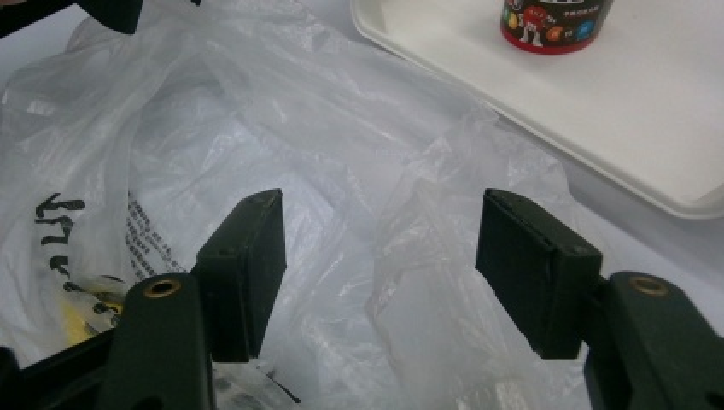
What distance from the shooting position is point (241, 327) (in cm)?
7.2

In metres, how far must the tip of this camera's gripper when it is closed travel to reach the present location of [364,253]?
0.083

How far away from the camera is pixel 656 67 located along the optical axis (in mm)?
229

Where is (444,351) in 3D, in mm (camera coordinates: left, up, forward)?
(-37, -64, 162)

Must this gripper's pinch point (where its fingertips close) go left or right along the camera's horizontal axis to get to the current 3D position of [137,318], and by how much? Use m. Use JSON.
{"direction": "left", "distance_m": 0.045}

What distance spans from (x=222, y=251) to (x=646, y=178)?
213mm

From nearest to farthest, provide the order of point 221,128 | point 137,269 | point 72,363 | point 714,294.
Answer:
point 72,363 → point 714,294 → point 137,269 → point 221,128

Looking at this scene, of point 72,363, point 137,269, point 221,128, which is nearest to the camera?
point 72,363

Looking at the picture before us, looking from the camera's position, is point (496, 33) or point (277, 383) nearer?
point (277, 383)

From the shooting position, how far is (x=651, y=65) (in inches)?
9.04

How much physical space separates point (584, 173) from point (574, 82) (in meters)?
0.068

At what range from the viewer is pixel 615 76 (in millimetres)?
229

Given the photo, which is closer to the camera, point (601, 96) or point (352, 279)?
point (352, 279)

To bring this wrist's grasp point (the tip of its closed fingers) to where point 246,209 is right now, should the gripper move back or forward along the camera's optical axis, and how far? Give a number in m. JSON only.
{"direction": "back", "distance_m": 0.023}

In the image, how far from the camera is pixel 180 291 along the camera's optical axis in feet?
0.213

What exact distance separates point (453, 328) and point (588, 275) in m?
0.102

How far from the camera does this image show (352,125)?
0.241 meters

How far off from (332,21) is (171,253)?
0.218 metres

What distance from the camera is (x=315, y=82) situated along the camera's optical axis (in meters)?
0.233

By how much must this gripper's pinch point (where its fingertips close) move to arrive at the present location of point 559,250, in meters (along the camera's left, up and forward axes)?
(-0.030, -0.002, -0.040)

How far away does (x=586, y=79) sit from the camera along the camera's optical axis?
0.760 feet

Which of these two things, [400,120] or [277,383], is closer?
[277,383]

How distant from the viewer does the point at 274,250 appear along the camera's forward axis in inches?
3.55

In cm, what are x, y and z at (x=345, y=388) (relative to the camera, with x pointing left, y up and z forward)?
(0.7, -8.0, 16.2)

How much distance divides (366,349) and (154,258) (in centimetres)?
13.2

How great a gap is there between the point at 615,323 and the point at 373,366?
12.0cm

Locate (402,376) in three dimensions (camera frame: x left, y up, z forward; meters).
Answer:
(-0.018, -0.074, 0.160)
